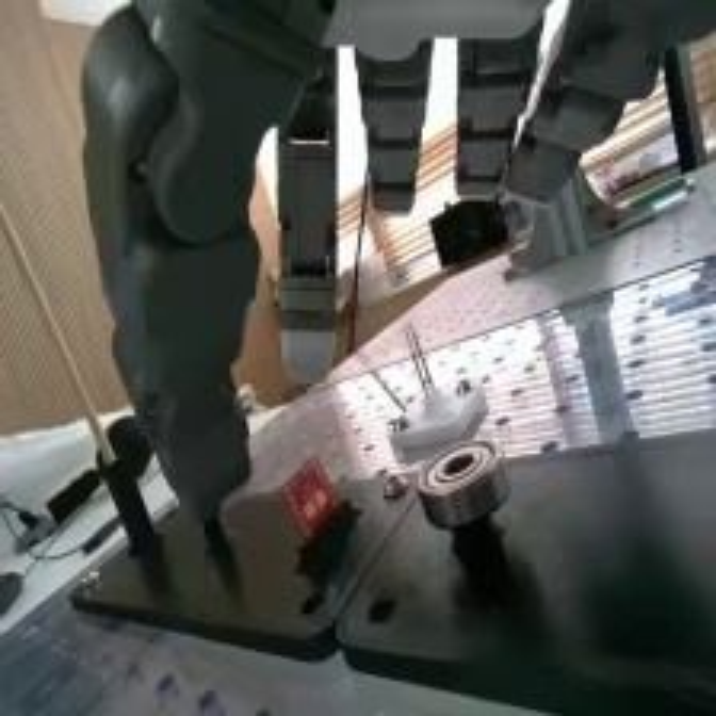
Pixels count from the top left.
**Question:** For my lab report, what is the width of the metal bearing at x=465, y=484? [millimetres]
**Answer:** Somewhere near 21 millimetres.

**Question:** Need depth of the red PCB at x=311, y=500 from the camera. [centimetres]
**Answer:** I'd estimate 15.4 centimetres.

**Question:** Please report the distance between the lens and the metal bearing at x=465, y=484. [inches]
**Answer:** I'd say 4.3 inches.

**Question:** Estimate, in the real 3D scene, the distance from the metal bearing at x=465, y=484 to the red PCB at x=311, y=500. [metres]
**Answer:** They're about 0.064 metres apart.

